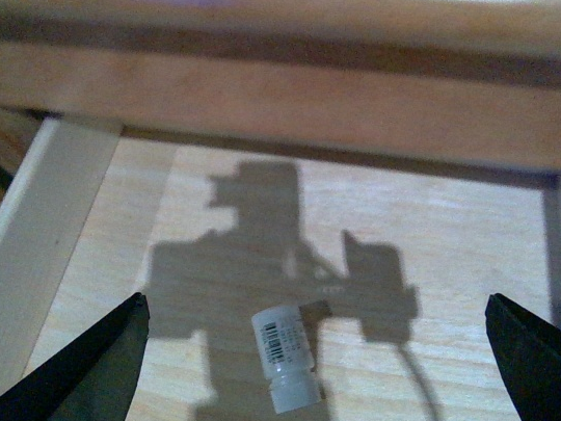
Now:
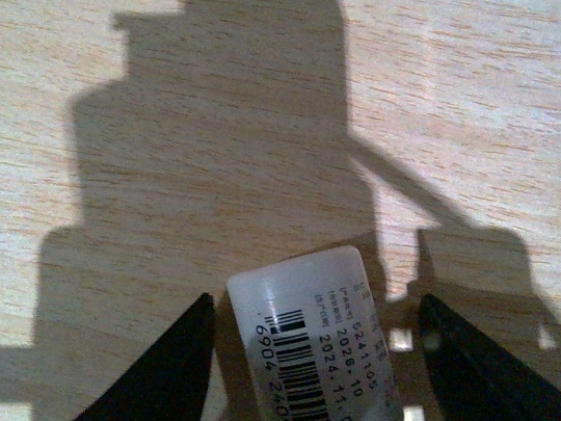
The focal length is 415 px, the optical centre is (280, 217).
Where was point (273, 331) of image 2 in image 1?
[266, 329]
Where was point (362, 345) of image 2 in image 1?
[295, 334]
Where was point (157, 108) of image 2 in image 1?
[226, 258]
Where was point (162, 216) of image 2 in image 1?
[228, 301]
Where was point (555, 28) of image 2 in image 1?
[380, 226]
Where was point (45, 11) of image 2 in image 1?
[183, 221]
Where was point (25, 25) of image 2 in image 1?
[175, 226]
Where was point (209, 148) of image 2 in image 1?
[246, 274]
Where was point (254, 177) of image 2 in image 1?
[263, 285]
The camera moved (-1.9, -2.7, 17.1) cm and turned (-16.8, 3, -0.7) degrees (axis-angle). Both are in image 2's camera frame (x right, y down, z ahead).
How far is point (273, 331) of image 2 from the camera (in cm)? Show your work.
In image 1: (266, 329)
Lens distortion: small
Without the rotation = (266, 329) rotated by (16.8, -3, 0.7) degrees = (244, 205)
Shift in y = 205 - 331 = -126 px
Pixels from centre = 205 - 217 = -12 px
Depth = (focal length * move down - pixels from centre * move ahead) / shift = (415 * (-2.7) - (-12) * 17.1) / (-126) = (-1120.5 - (-205.2)) / (-126) = -915.3 / (-126) = 7.3 cm
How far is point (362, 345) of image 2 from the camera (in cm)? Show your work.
In image 1: (295, 334)
Lens distortion: small
Without the rotation = (295, 334) rotated by (16.8, -3, 0.7) degrees = (272, 209)
Shift in y = 209 - 345 = -136 px
Pixels from centre = 209 - 217 = -8 px
Depth = (focal length * move down - pixels from centre * move ahead) / shift = (415 * (-2.7) - (-8) * 17.1) / (-136) = (-1120.5 - (-136.8)) / (-136) = -983.7 / (-136) = 7.2 cm
